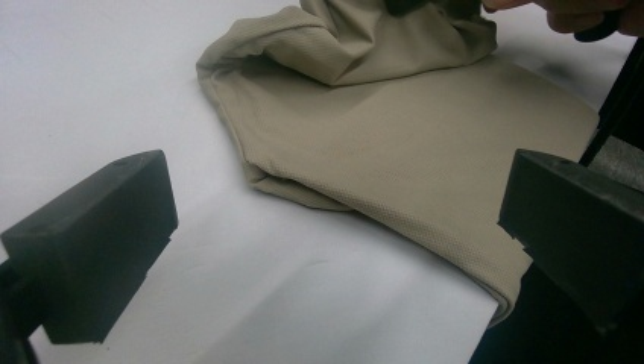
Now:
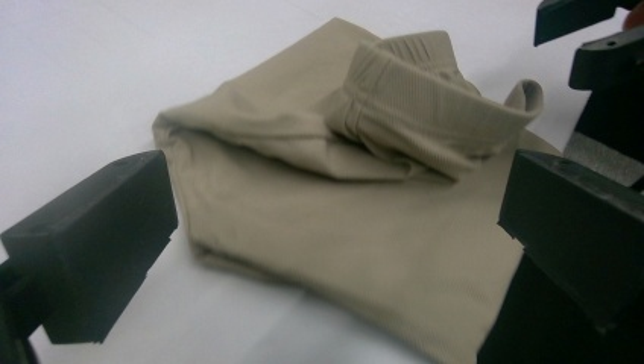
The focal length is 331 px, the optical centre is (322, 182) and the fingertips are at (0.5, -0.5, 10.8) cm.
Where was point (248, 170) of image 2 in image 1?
[289, 103]
